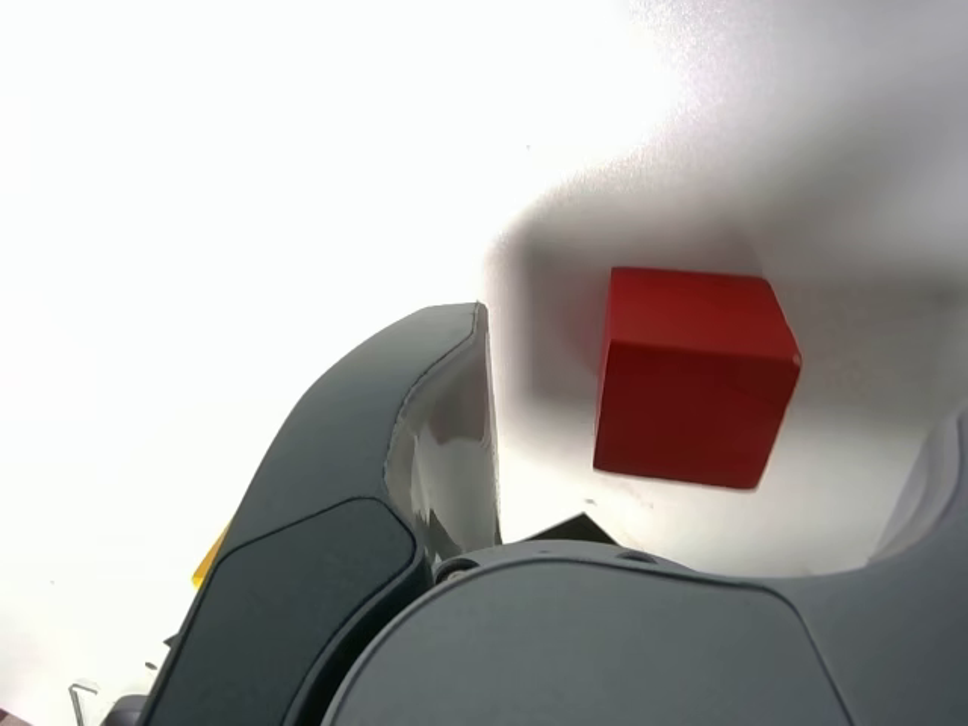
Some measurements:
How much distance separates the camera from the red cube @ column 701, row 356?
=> About 126 millimeters
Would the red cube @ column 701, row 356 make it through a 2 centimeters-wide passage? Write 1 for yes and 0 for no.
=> 0
